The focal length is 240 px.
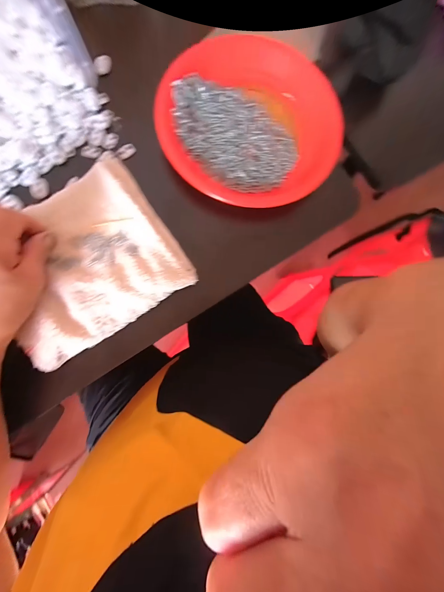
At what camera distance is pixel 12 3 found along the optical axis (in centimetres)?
26.2

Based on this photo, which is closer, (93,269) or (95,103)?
(93,269)

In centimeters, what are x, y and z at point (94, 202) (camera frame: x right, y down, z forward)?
(-14.7, -10.7, 27.1)

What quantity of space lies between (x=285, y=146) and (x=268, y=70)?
110 millimetres

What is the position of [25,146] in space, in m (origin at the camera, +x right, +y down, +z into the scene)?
(-0.229, -0.175, 0.275)

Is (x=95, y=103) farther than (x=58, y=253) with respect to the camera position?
Yes

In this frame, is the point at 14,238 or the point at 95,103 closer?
the point at 14,238

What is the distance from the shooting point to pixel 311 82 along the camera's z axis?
31.8 cm

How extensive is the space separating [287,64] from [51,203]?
0.354 m

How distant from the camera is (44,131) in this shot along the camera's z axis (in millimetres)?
285

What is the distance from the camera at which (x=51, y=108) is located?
0.285 m

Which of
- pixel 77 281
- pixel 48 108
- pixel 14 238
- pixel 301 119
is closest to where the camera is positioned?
pixel 14 238

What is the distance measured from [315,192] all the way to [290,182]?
0.046 m

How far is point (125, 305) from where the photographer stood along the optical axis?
0.255 metres

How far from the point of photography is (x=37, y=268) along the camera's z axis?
9.07 inches

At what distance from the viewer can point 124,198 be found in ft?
0.880

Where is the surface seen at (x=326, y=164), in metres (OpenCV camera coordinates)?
(0.135, -0.169, 0.303)

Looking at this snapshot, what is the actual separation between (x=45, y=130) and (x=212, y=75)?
0.736 feet

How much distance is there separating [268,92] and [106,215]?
0.281m

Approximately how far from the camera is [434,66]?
0.373 metres

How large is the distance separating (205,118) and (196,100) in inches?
0.97

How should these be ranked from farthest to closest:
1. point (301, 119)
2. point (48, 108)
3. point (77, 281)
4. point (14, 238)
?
point (301, 119) → point (48, 108) → point (77, 281) → point (14, 238)

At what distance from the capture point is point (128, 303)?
255 mm
